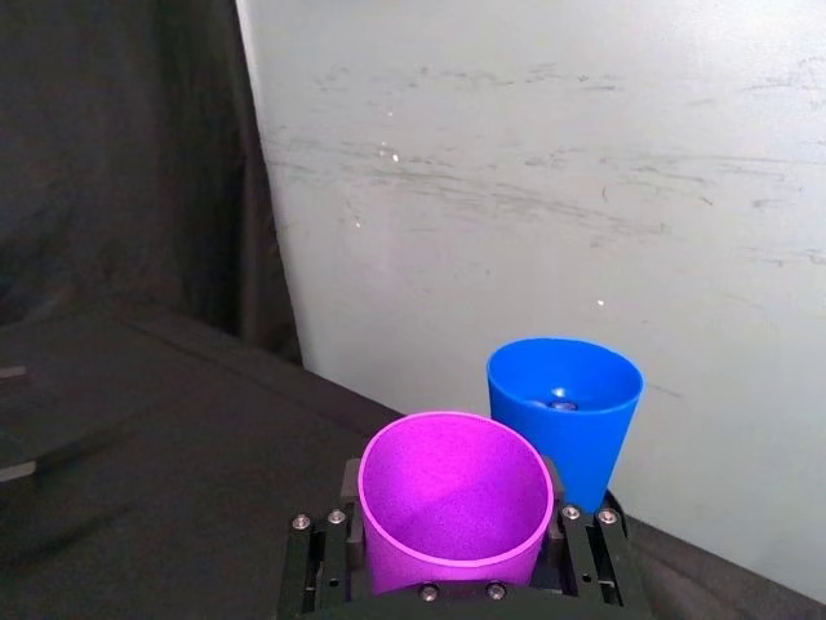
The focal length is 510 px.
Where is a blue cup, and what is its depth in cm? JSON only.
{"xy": [564, 413], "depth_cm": 18.3}
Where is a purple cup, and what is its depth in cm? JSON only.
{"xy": [454, 496], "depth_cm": 16.8}
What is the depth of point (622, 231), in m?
0.560
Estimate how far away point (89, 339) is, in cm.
62.2
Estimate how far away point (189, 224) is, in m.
0.816
